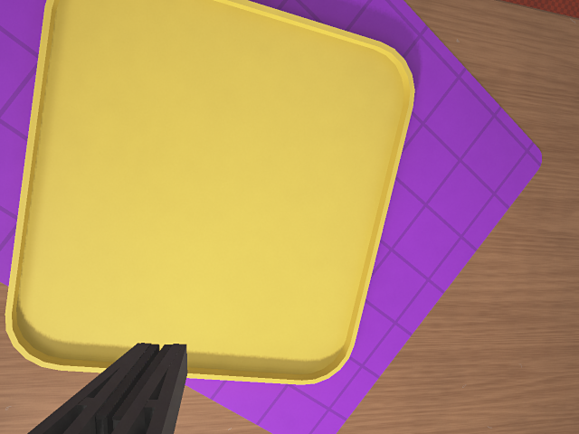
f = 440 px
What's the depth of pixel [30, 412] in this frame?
I'd estimate 313 mm.
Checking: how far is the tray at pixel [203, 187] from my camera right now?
310 mm from the camera.
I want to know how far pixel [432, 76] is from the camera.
341 mm or so.
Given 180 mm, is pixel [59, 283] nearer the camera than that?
no
